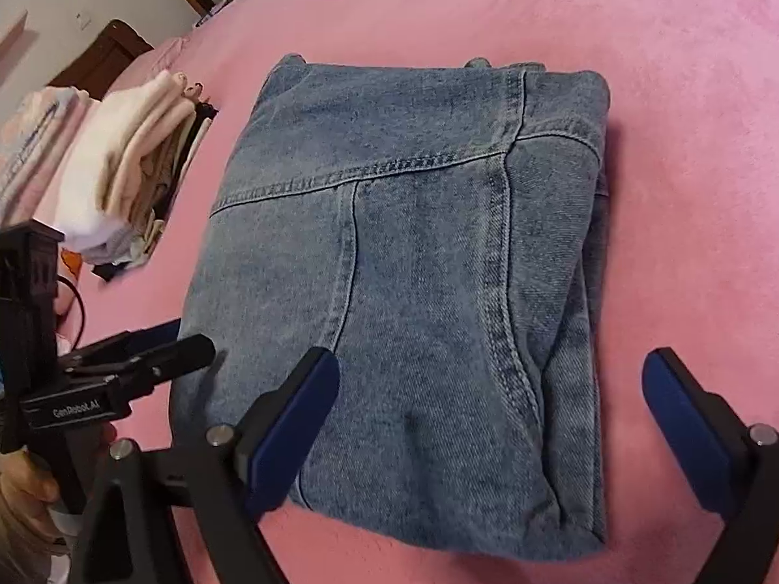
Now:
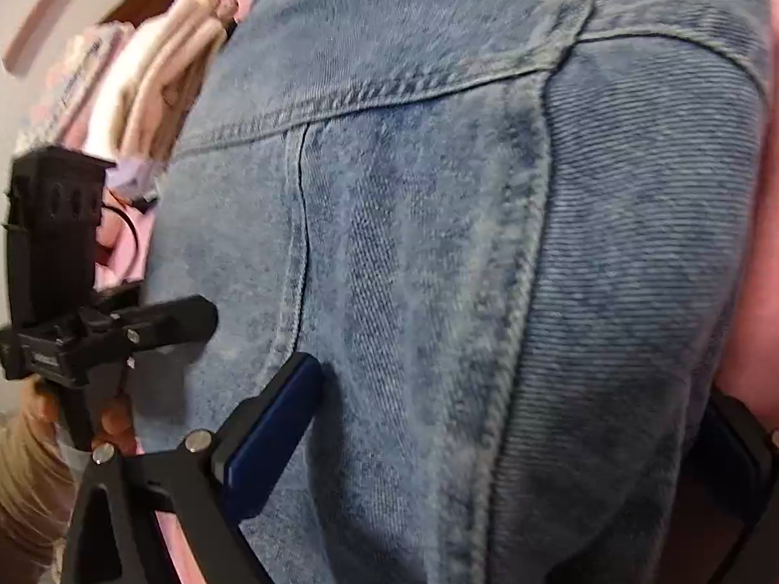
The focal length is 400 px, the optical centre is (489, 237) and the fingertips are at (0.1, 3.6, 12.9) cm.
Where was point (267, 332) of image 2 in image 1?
[321, 313]
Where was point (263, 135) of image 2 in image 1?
[314, 189]
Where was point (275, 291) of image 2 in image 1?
[328, 285]
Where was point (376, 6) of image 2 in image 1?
[389, 115]
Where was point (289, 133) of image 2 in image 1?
[340, 187]
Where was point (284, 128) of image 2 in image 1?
[335, 184]
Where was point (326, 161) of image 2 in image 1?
[374, 201]
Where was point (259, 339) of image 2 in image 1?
[313, 319]
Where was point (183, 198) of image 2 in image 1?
[237, 233]
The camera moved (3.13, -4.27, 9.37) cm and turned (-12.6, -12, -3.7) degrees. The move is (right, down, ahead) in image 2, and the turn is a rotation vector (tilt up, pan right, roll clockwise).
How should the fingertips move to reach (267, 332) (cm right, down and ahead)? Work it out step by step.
Same point in image 1: (321, 313)
Lens distortion: too large to triangulate
Estimated depth ~ 11.1 cm
Right of the camera ~ -7.1 cm
Down from the camera ~ 3.0 cm
From the fingertips = (right, down, depth) - fingertips = (-7.1, 3.0, 11.1) - (0.1, 3.6, 12.9) = (-7.2, -0.6, -1.8) cm
Would the fingertips close on that exact spot? no
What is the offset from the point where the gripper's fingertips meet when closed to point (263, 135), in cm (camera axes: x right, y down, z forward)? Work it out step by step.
Same point in image 1: (314, 189)
Lens distortion: too large to triangulate
Estimated depth ~ 12.7 cm
Right of the camera ~ -8.4 cm
Down from the camera ~ -3.8 cm
From the fingertips = (right, down, depth) - fingertips = (-8.4, -3.8, 12.7) - (0.1, 3.6, 12.9) = (-8.5, -7.4, -0.2) cm
Would the fingertips close on that exact spot? no
